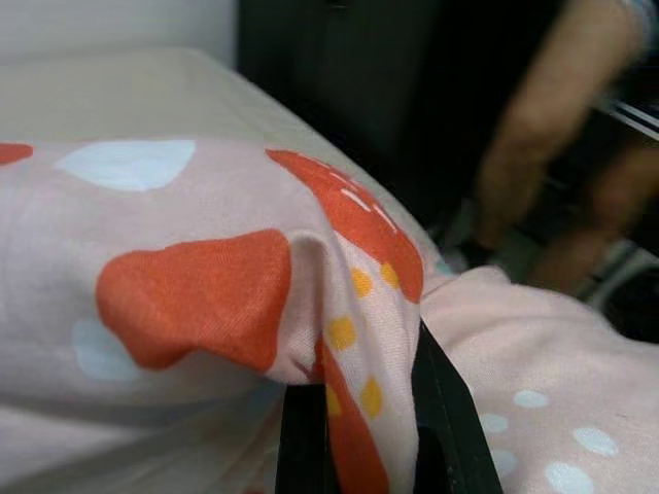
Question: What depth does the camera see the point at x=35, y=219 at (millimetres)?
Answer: 64 mm

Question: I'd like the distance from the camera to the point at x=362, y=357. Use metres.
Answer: 0.060 m

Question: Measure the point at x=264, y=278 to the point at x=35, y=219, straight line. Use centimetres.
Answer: 3.7 cm

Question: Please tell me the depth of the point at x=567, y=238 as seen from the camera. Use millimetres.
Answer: 1068 mm

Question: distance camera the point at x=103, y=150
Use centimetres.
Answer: 8.2 cm

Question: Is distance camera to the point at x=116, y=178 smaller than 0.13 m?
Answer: Yes

